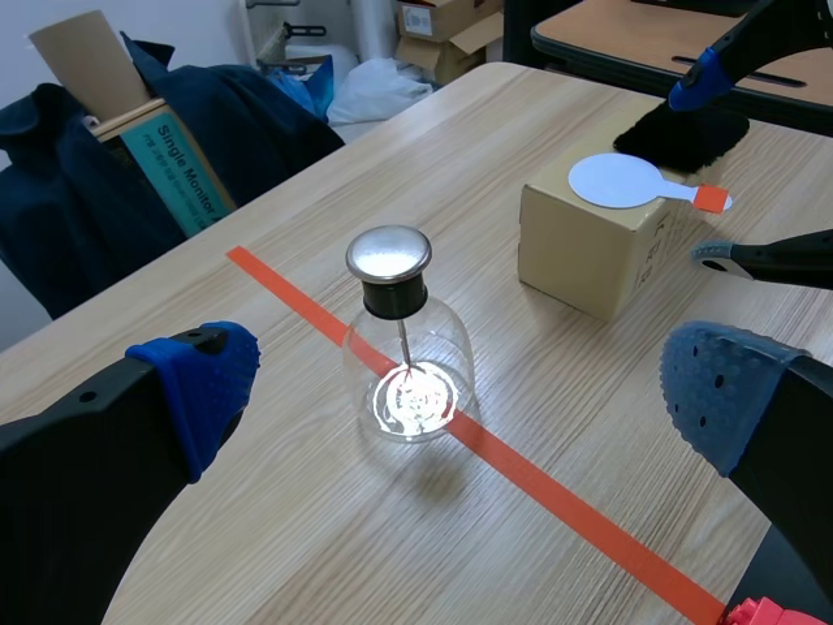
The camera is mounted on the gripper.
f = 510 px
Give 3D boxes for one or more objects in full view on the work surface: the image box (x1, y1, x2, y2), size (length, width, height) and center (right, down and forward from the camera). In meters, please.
1. clear glass jar: [342, 227, 475, 443], [0.086, 0.057, 0.154], [-0.007, 0.026, 0.339] m

